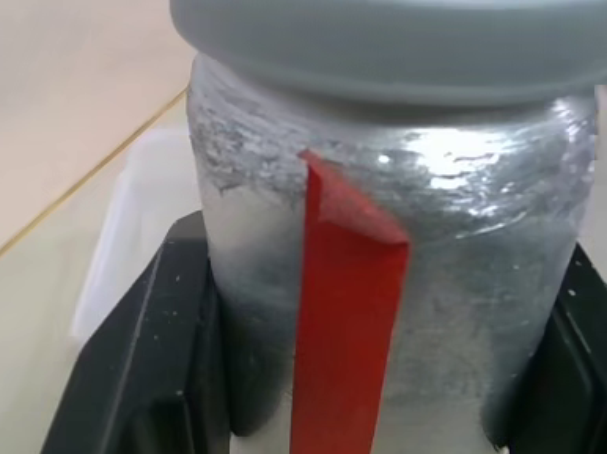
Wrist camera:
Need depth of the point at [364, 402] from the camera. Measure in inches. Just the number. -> 2.6
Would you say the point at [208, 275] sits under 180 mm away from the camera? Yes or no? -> yes
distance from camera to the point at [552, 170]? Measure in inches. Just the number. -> 2.3
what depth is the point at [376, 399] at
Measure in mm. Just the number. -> 65
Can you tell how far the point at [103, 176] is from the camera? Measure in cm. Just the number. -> 32.9
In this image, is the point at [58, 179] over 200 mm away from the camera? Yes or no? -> yes
